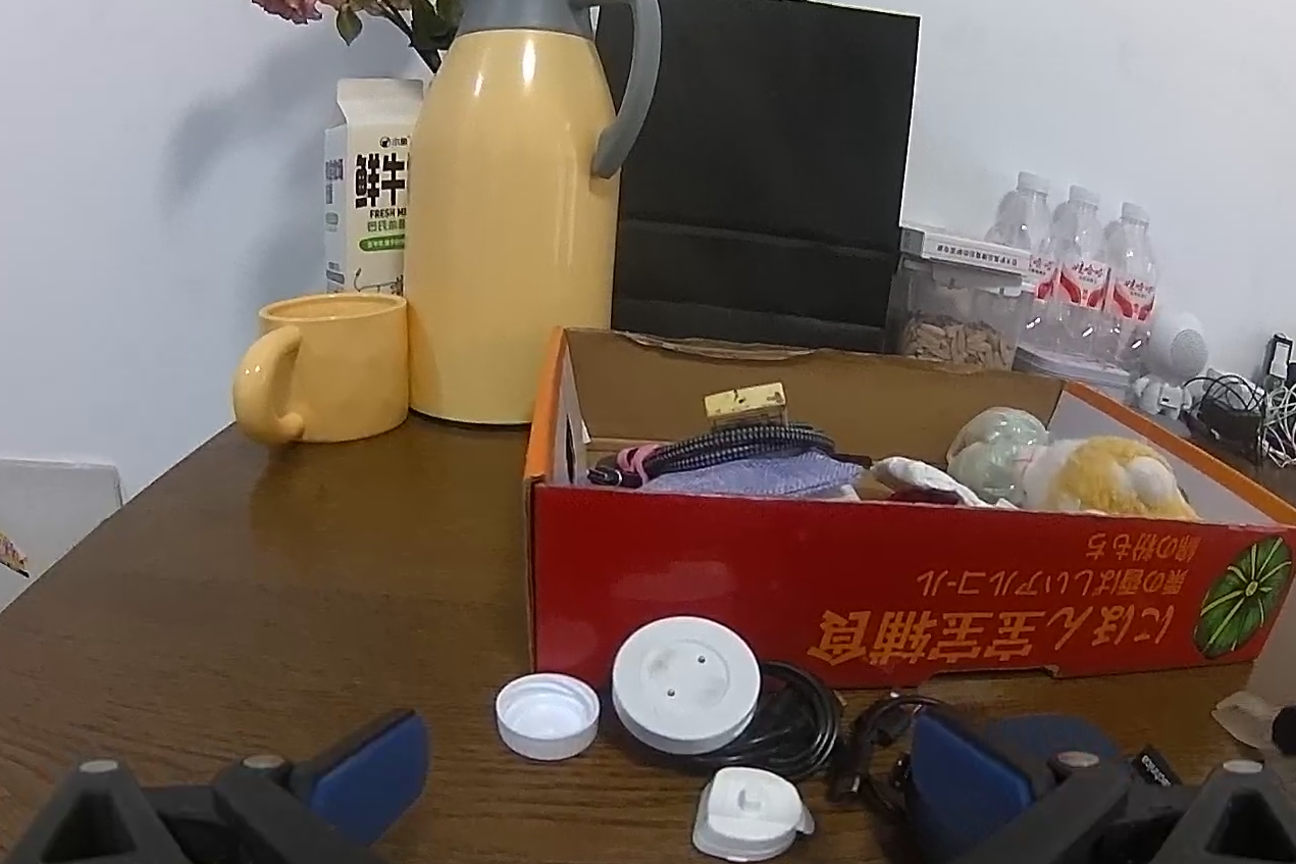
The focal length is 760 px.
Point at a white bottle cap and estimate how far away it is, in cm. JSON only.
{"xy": [685, 685], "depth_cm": 20.4}
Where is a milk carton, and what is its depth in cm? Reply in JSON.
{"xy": [368, 147], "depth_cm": 46.2}
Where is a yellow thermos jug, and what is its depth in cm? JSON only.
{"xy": [521, 143], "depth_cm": 39.9}
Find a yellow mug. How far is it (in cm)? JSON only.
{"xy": [322, 372], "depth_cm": 40.4}
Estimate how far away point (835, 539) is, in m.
0.218
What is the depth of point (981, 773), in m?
0.108
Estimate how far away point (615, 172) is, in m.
0.433
